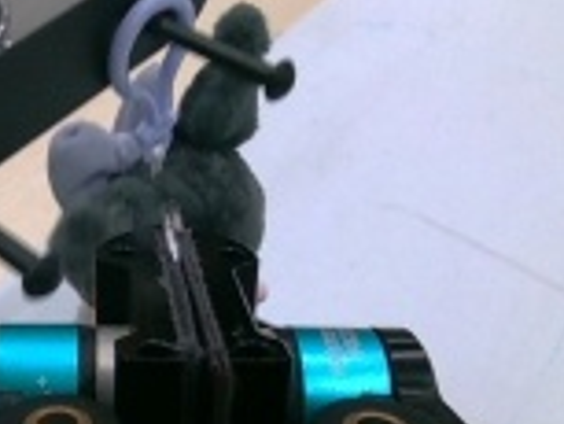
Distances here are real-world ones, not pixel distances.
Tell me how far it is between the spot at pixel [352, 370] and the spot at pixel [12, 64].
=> Roughly 10 centimetres
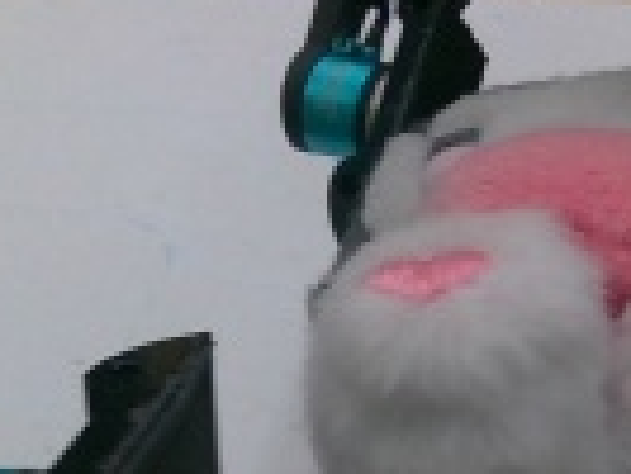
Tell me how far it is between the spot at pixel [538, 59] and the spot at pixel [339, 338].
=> Roughly 42 centimetres
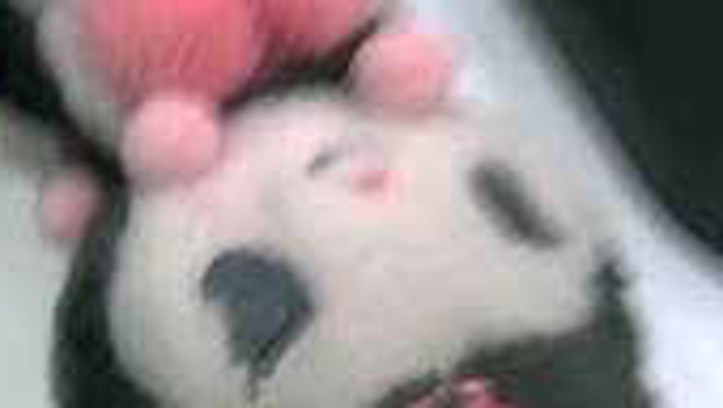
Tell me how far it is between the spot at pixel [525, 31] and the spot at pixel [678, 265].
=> Roughly 13 centimetres
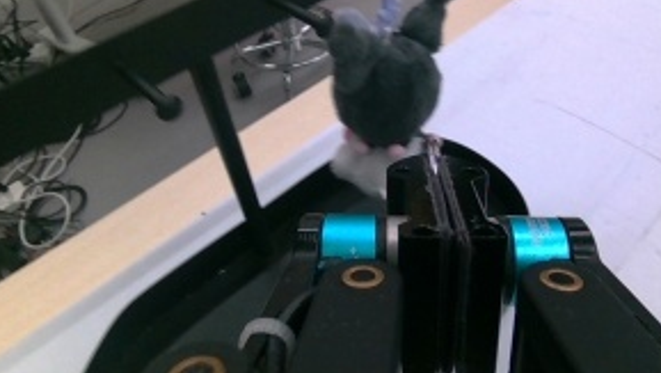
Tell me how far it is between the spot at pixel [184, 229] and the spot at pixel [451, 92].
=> Roughly 25 centimetres
